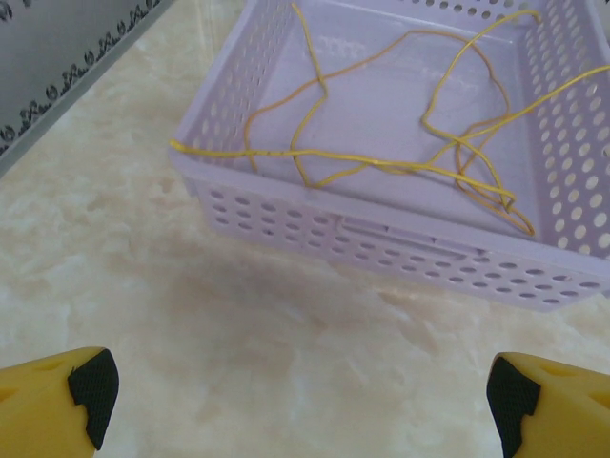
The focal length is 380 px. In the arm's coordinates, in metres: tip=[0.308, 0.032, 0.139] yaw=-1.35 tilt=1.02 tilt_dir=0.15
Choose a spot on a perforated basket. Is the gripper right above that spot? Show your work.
Perforated basket: at (412, 228)
Going straight down, the gripper lands at: (272, 421)
Gap right in the picture ≈ 0.057 m
Gap up in the picture ≈ 0.075 m
Picture right, in the arm's axes = (cos(yaw), sin(yaw)) = (cos(-1.35), sin(-1.35)) = (0.219, -0.976)
Picture up, in the arm's axes = (-sin(yaw), cos(yaw)) = (0.976, 0.219)
Move = gap right · picture right + gap up · picture up = 0.057 · (0.219, -0.976) + 0.075 · (0.976, 0.219) = (0.086, -0.039) m
New position = tip + move = (0.308, 0.032) + (0.086, -0.039) = (0.394, -0.007) m
Length of the move = √(0.086² + (-0.039)²) = 0.094 m
Lined up (within 0.02 m)? 0.094 ≥ 0.02, so no
